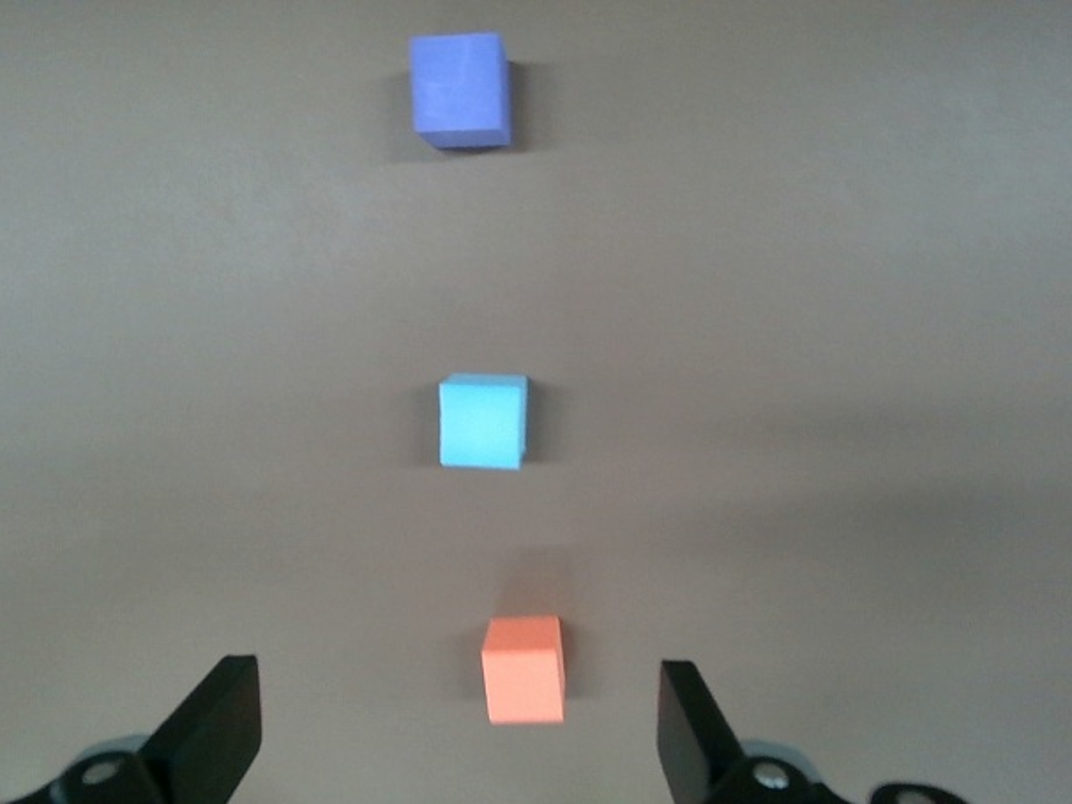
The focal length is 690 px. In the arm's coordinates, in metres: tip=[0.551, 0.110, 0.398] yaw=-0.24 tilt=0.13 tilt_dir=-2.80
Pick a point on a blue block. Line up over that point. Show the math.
Blue block: at (461, 75)
Going straight down, the gripper lands at: (545, 408)
Gap right in the image ~ -0.050 m
Gap up in the image ~ 0.235 m
Image right, in the arm's axes = (cos(yaw), sin(yaw)) = (cos(-0.24), sin(-0.24)) = (0.971, -0.238)
Image up, in the arm's axes = (-sin(yaw), cos(yaw)) = (0.238, 0.971)
Move = gap right * image right + gap up * image up = -0.050 * (0.971, -0.238) + 0.235 * (0.238, 0.971) = (0.007, 0.240) m
New position = tip + move = (0.551, 0.110) + (0.007, 0.240) = (0.558, 0.350) m
Length of the move = sqrt(0.007**2 + 0.240**2) = 0.240 m
Lined up to begin with (within 0.02 m)? 0.240 >= 0.02, so no
